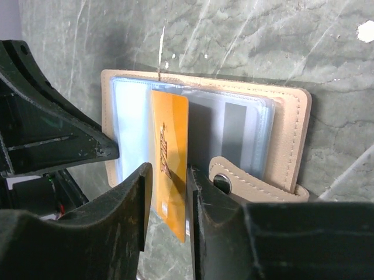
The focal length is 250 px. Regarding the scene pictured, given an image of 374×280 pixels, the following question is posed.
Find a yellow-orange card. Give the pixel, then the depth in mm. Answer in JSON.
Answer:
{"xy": [169, 134], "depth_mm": 146}

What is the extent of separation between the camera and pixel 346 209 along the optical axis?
3.5cm

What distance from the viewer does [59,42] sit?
0.33 meters

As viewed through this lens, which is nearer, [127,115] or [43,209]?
[127,115]

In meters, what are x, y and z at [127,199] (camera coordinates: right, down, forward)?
(-0.022, 0.022, 0.092)

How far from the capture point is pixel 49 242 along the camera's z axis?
1.66 inches

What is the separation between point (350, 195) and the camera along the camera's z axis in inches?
3.83

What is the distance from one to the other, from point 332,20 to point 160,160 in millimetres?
113

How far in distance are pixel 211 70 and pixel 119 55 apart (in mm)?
108

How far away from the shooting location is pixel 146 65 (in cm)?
18.7

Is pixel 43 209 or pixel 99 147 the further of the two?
pixel 43 209

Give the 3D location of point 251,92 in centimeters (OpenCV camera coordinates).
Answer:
(3.0, -2.2, 11.8)

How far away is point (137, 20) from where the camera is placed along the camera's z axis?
188 mm

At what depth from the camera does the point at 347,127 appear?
0.10 m

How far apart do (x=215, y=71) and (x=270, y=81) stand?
0.113ft

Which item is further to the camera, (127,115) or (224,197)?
(127,115)

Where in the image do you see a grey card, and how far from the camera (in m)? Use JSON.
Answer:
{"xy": [234, 131], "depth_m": 0.124}

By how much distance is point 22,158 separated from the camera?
0.19 meters

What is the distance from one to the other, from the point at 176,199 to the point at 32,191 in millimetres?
314
